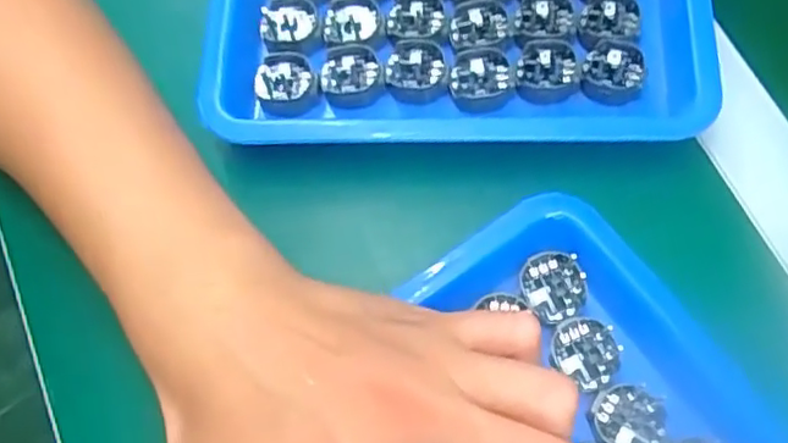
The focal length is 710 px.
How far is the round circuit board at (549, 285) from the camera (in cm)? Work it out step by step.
Endpoints: (553, 250), (553, 328)
Real size: about 3.1 cm
Size in the image = 328 - 250 = 78 px
Distance from the camera = focal length * real size / size in the image = 710 * 3.1 / 78 = 28.2 cm
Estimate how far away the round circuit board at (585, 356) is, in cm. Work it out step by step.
Endpoints: (585, 317), (585, 393)
Real size: about 2.9 cm
Size in the image = 393 - 317 = 76 px
Distance from the camera = focal length * real size / size in the image = 710 * 2.9 / 76 = 27.1 cm
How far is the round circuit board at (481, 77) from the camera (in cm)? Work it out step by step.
Endpoints: (448, 80), (513, 80)
Real size: about 2.9 cm
Size in the image = 513 - 448 = 65 px
Distance from the camera = focal length * real size / size in the image = 710 * 2.9 / 65 = 31.7 cm
